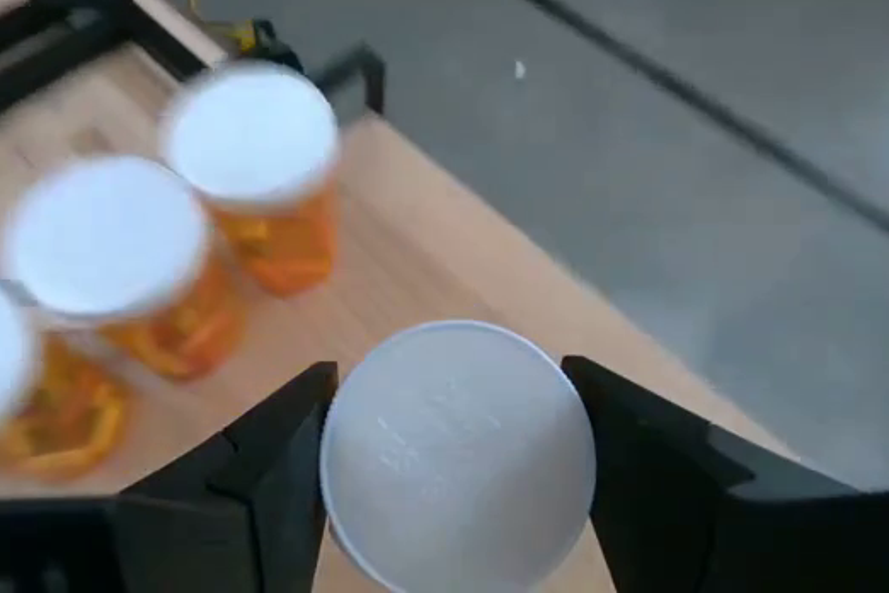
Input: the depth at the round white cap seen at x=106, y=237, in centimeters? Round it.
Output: 13 cm
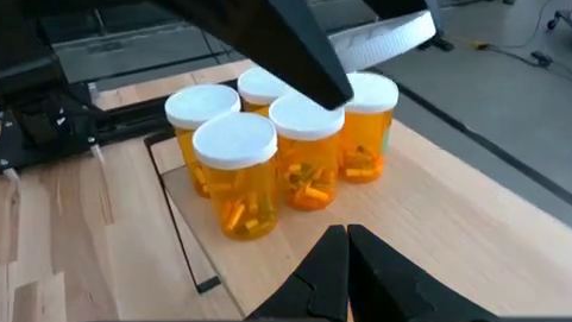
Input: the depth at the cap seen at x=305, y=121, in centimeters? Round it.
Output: 22 cm
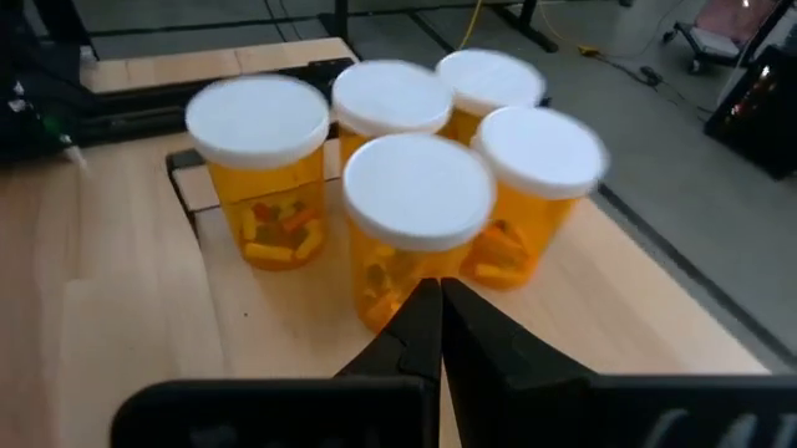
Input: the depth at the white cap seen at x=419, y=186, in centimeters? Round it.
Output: 12 cm
